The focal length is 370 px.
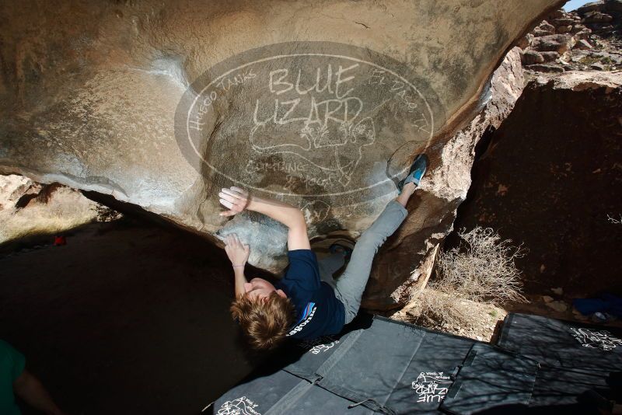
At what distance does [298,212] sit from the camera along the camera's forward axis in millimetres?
1987

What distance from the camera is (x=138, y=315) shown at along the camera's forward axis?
357 centimetres

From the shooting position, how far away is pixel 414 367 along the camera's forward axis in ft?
7.39

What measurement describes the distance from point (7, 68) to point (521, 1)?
6.95 ft

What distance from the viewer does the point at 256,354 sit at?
3.31m

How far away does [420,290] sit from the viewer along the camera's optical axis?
327 centimetres

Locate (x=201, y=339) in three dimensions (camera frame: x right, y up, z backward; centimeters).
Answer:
(-100, -121, -339)

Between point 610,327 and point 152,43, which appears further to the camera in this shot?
point 610,327

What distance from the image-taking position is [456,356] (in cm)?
226

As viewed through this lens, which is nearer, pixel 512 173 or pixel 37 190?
pixel 512 173

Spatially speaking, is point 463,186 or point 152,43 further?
point 463,186

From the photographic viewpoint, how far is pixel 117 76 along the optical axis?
1.63 m

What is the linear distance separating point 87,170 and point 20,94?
0.42m

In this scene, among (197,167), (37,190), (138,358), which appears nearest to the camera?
(197,167)

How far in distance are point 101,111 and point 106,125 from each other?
0.07 m

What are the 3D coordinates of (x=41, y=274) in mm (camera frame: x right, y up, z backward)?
(-3014, -752, -4121)

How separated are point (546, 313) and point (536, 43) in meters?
4.76

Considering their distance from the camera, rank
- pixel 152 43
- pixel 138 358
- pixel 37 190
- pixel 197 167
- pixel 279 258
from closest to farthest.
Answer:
pixel 152 43 → pixel 197 167 → pixel 279 258 → pixel 138 358 → pixel 37 190

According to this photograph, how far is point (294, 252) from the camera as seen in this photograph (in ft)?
6.19

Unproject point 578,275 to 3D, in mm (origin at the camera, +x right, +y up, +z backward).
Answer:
(2406, -611, -3309)

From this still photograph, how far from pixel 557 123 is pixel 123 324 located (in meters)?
4.32

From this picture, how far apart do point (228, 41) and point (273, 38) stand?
0.20 m

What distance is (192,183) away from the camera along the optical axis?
198 centimetres
